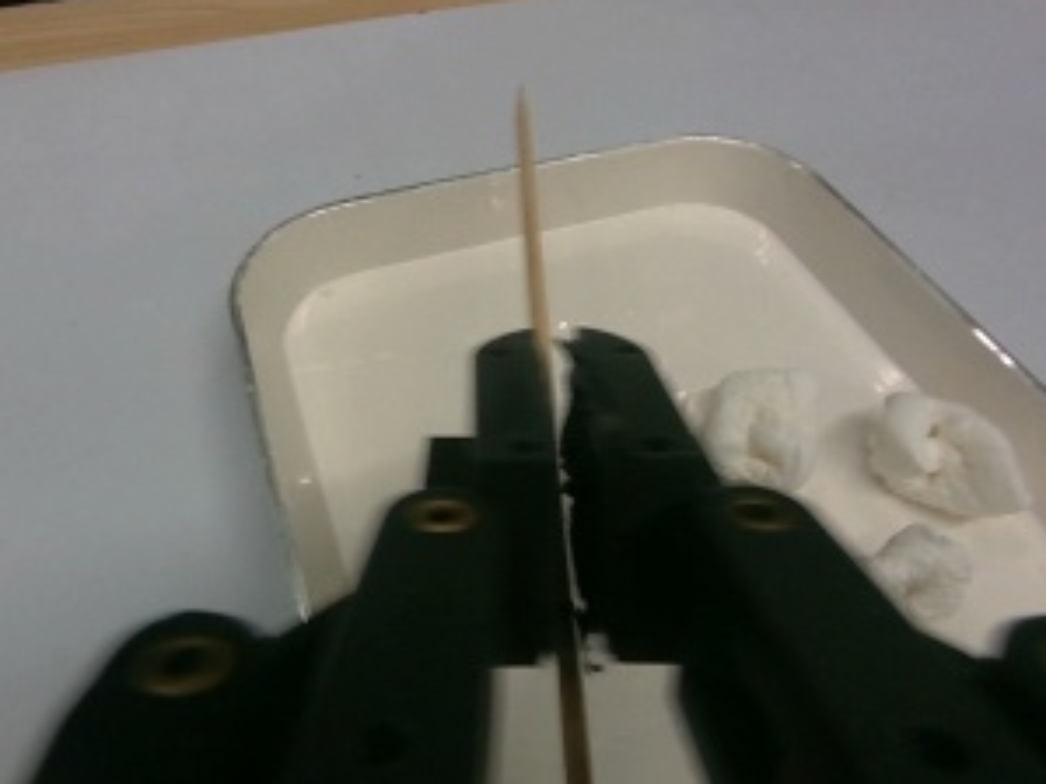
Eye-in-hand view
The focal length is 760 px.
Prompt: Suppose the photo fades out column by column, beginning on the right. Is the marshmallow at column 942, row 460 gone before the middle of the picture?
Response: Yes

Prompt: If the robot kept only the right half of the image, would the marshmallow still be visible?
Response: Yes

